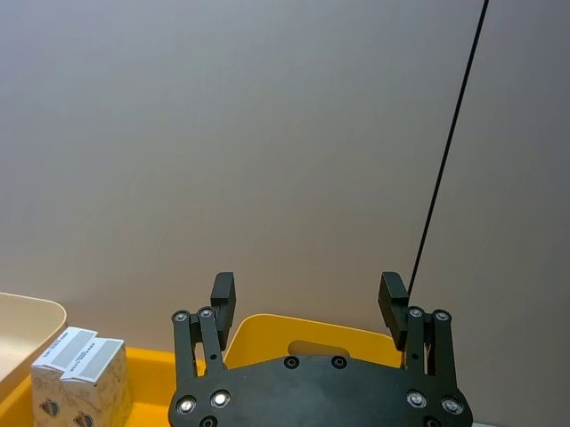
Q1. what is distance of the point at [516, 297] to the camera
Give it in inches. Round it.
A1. 16 inches

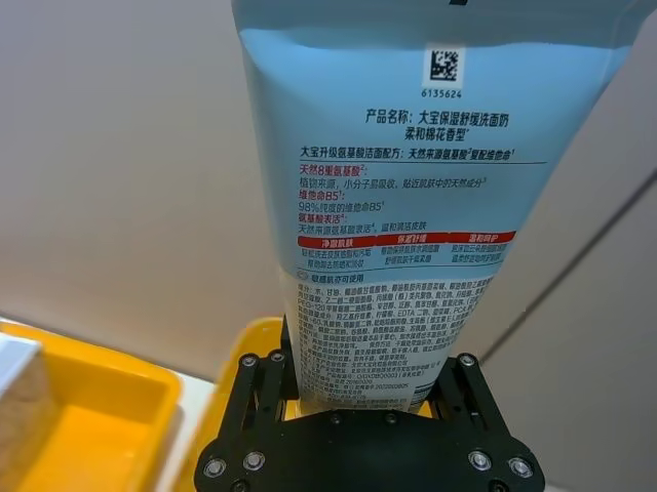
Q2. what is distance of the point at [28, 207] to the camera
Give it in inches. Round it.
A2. 12 inches

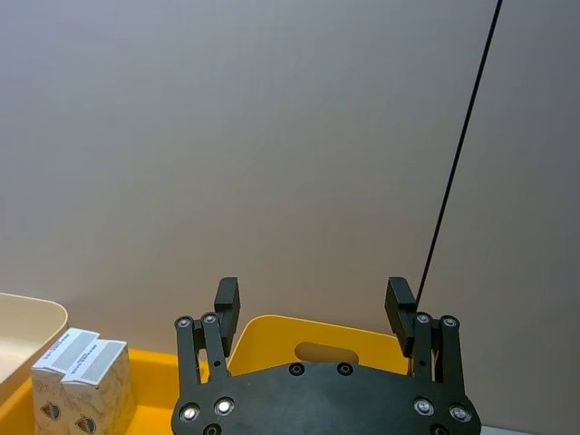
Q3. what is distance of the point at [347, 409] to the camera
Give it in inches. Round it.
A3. 4 inches

